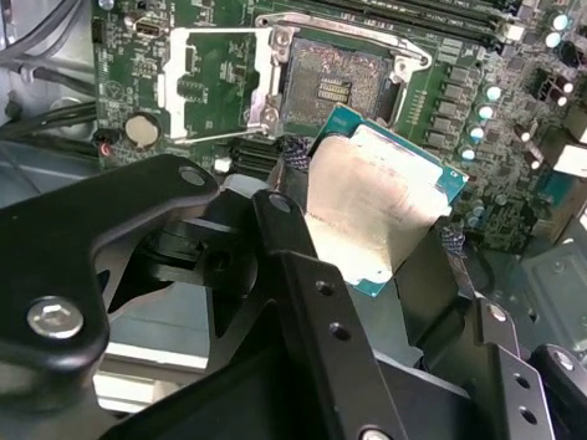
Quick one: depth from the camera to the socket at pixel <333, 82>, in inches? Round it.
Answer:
12
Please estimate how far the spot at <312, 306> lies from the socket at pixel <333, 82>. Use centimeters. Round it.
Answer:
24
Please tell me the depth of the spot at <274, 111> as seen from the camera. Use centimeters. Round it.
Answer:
30
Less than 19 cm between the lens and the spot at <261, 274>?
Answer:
yes
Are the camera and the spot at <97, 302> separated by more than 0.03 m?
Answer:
yes
